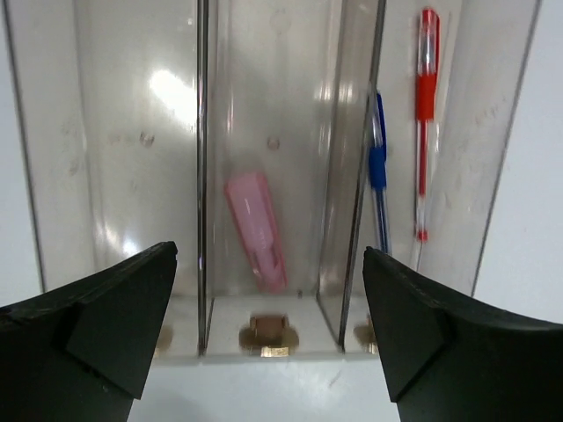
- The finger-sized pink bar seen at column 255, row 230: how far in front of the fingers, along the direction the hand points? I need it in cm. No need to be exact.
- Approx. 5 centimetres.
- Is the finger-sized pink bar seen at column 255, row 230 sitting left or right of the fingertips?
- It's left for the finger-sized pink bar seen at column 255, row 230.
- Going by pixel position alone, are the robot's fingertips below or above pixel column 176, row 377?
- The robot's fingertips appear above pixel column 176, row 377 in the frame.
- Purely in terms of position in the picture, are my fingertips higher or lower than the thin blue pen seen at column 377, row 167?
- In the picture, the fingertips appear lower than the thin blue pen seen at column 377, row 167.
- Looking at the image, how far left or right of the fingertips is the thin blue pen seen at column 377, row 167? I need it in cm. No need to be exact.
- Should be 7 centimetres to the right.
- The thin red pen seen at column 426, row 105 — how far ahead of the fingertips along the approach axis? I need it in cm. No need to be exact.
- About 11 centimetres.
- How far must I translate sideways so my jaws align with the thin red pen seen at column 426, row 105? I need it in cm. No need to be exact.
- Looks like 10 centimetres to the right.
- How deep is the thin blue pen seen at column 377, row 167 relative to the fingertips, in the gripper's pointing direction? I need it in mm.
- Around 87 millimetres forward.
